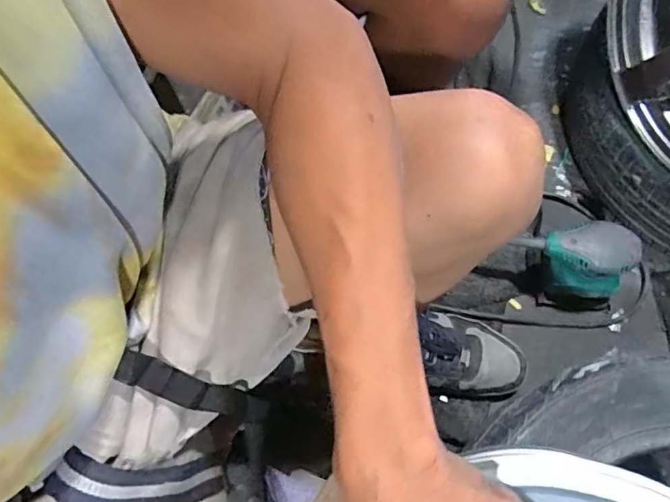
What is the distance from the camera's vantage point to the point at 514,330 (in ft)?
2.419

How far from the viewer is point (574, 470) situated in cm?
35.8

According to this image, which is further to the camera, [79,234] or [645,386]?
[645,386]

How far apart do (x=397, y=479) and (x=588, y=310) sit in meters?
0.580

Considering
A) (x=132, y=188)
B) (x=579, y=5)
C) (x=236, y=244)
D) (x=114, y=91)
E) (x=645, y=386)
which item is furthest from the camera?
(x=579, y=5)

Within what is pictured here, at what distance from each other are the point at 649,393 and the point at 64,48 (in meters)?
0.596

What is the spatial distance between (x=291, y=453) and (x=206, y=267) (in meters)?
0.364

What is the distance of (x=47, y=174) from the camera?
0.770 ft

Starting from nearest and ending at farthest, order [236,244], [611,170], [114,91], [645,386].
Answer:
[114,91] → [236,244] → [645,386] → [611,170]

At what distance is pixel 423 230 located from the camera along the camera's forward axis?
0.314 m

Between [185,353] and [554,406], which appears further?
[554,406]

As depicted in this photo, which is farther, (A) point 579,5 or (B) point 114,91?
(A) point 579,5

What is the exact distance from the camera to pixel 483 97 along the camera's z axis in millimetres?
316

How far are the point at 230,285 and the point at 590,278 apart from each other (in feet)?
1.599

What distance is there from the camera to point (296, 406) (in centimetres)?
66.3

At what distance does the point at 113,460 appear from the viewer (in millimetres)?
406

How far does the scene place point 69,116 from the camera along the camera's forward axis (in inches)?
9.08

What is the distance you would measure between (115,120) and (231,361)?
25.8cm

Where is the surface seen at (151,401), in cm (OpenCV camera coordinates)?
(-13.7, 11.3, 41.0)

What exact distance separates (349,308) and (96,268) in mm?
132

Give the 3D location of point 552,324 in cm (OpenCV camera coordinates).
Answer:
(31.3, 10.6, 73.7)

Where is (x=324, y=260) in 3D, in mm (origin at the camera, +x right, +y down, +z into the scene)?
(-5, 5, 281)

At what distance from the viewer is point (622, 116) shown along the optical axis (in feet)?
2.196
